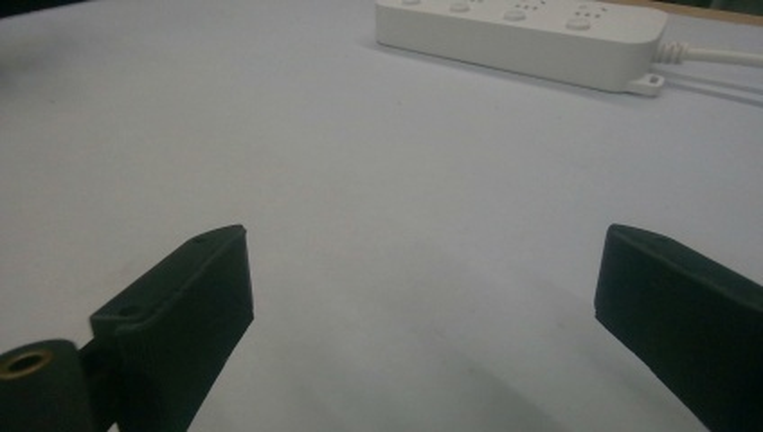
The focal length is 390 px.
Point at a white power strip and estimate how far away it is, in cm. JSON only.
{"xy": [567, 40], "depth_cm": 24.1}
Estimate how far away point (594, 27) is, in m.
0.238
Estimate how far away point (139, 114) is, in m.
0.263
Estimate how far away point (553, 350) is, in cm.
12.7
